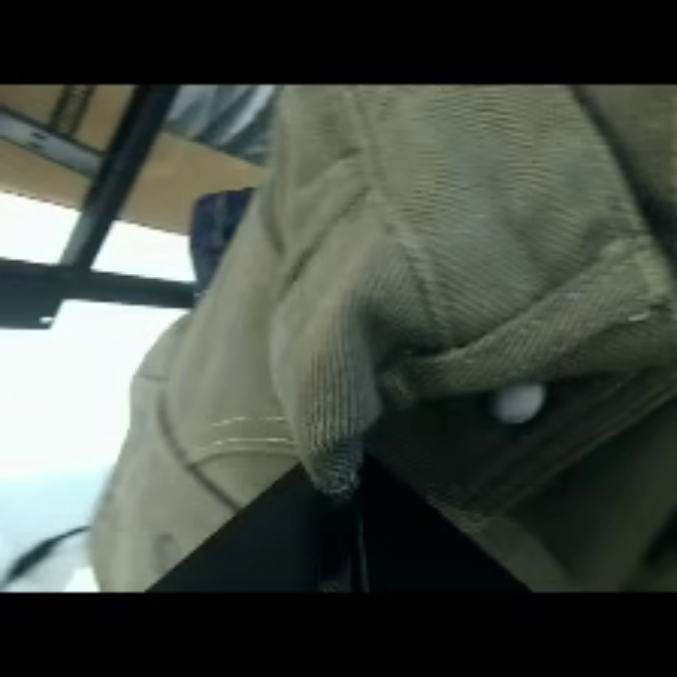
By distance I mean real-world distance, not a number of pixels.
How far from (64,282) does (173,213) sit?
22.7 centimetres

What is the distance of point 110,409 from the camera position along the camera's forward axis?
3.226ft

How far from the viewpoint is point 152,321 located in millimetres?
970

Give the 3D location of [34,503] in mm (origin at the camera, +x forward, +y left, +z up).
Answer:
(957, 370, -202)

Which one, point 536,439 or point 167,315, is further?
point 167,315

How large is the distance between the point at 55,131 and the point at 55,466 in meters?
0.43

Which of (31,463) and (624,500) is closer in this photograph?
(624,500)

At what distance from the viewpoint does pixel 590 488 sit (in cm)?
17.6

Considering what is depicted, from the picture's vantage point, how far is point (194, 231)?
0.32 m

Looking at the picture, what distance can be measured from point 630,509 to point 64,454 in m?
0.90

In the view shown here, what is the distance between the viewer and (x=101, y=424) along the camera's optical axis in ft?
3.23

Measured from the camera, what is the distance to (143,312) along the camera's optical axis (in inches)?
37.58

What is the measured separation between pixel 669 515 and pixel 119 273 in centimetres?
83.6

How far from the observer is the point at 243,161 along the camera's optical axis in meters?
1.04

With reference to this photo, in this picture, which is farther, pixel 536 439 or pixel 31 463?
pixel 31 463

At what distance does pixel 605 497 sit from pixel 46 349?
0.81m

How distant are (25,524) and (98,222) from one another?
0.42 meters

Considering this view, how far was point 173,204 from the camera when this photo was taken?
1.01 metres

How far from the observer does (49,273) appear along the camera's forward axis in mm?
834

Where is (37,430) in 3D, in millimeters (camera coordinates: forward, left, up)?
(918, 352, -101)

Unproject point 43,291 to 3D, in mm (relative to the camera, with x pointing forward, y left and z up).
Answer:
(839, 314, 68)
